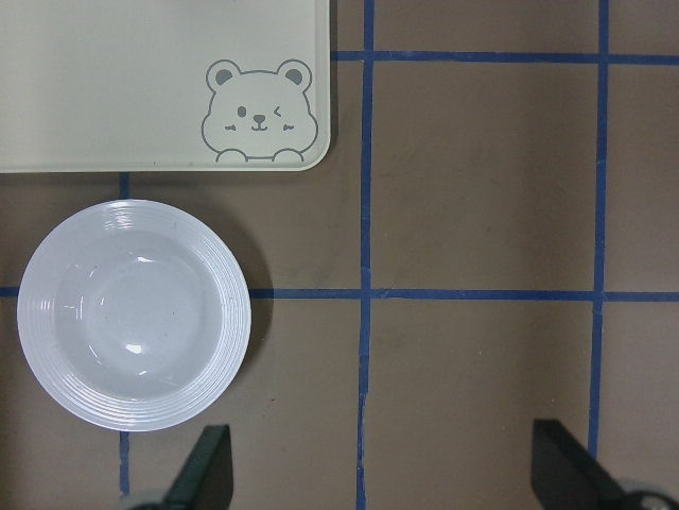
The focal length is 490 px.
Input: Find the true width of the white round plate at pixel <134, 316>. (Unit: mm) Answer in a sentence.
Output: The width across the white round plate at pixel <134, 316> works out to 224 millimetres.
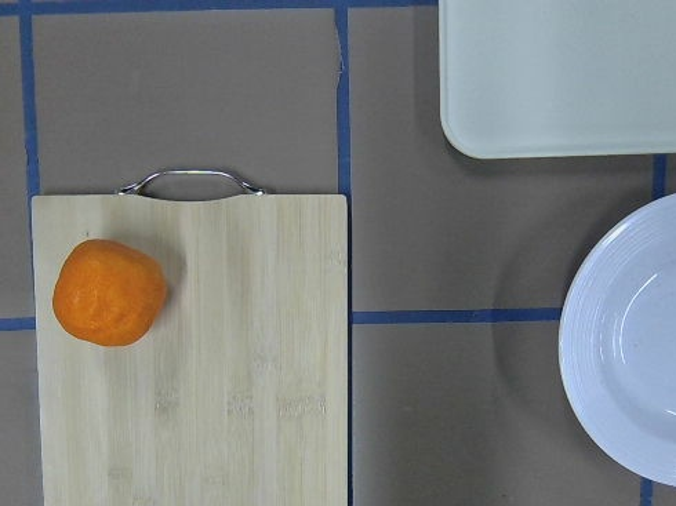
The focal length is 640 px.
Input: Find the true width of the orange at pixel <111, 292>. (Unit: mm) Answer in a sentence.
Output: The width across the orange at pixel <111, 292> works out to 71 millimetres.
